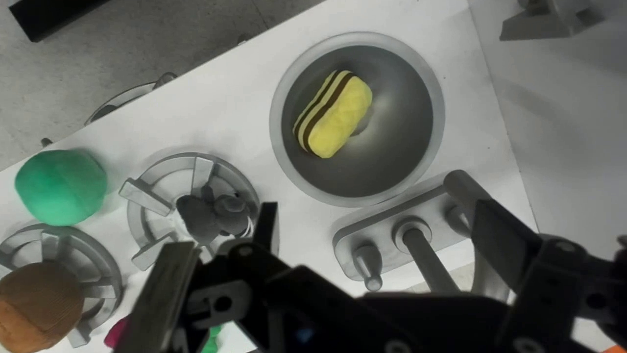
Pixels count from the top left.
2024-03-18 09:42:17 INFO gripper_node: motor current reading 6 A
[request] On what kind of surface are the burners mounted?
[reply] A white toy kitchen countertop.
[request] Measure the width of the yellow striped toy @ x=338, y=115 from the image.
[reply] 5.3cm
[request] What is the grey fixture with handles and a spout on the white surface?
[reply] It is a toy faucet.
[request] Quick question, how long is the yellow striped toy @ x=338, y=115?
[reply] 8.7cm
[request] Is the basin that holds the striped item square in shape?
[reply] No, the basin is round.
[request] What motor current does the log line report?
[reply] The log line reports a motor current of 6 A.
